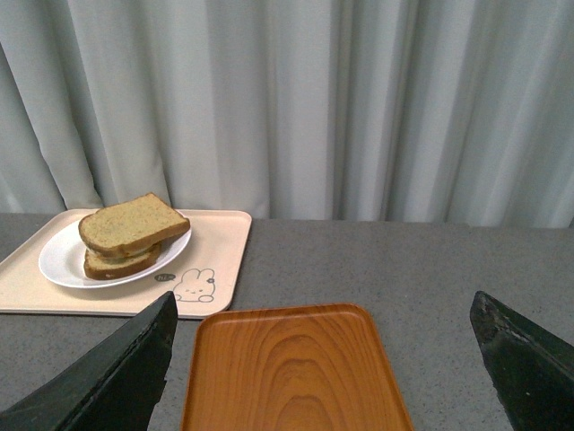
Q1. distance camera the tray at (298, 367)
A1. 0.401 m.

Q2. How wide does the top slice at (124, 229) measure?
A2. 0.136 m.

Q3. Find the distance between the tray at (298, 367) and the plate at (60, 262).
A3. 0.416 m.

